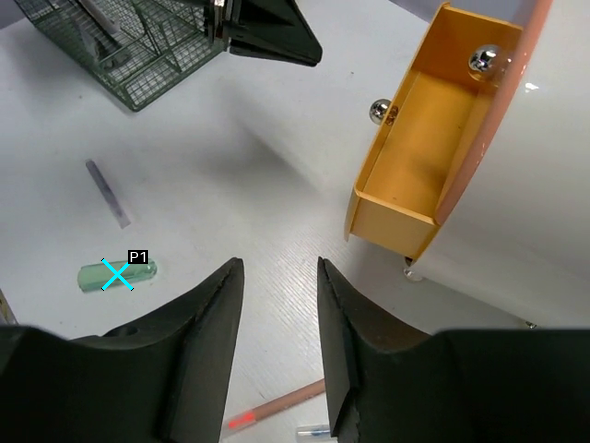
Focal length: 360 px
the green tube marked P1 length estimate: 0.087 m
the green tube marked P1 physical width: 0.027 m
